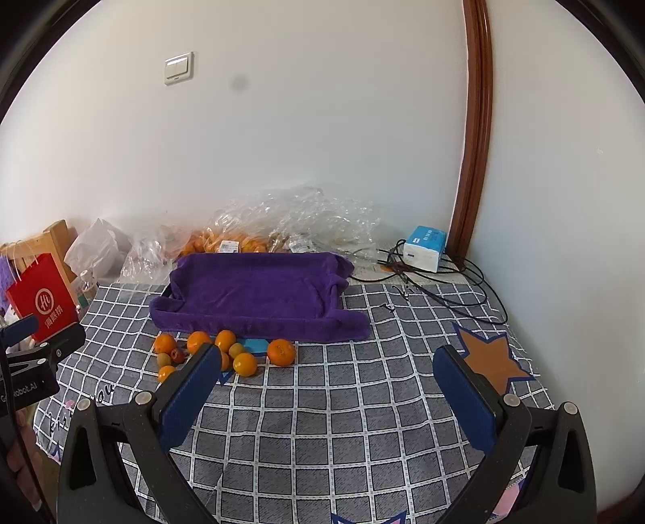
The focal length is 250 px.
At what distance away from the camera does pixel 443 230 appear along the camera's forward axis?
698 mm

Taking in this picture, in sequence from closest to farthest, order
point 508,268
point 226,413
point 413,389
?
point 226,413
point 413,389
point 508,268

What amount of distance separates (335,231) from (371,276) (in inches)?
5.92

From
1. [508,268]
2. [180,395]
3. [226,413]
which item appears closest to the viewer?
[180,395]

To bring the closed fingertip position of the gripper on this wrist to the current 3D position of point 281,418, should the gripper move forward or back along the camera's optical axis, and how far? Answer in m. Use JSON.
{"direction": "forward", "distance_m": 0.136}

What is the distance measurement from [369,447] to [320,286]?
0.314 m

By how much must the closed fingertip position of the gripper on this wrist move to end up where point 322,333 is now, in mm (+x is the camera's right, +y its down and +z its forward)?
(-10, 54, 244)

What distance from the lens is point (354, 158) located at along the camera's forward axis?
585 millimetres

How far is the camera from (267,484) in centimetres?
19.3

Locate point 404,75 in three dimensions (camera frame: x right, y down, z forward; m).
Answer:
(0.198, -0.508, 0.463)

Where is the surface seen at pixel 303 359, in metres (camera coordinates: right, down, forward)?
(-0.035, 0.126, 0.351)

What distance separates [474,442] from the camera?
6.3 cm

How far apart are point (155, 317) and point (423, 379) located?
0.446 m

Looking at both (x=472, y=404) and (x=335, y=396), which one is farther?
(x=335, y=396)

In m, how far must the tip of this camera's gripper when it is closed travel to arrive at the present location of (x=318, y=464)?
0.200

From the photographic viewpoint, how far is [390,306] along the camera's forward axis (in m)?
0.440

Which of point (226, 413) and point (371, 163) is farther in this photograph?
point (371, 163)

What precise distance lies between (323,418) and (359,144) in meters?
0.594

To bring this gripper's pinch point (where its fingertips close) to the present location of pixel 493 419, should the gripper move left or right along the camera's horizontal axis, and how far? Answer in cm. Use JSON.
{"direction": "right", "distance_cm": 5.2}

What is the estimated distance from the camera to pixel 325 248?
582mm

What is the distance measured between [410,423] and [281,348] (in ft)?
0.663

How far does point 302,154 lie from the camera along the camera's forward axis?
0.574m

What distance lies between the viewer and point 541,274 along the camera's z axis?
36.7 centimetres

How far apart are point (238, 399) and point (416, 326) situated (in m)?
0.307

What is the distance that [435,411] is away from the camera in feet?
0.867

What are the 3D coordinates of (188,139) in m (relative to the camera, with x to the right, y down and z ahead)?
(-0.376, -0.362, 0.519)

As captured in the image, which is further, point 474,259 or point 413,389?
point 474,259
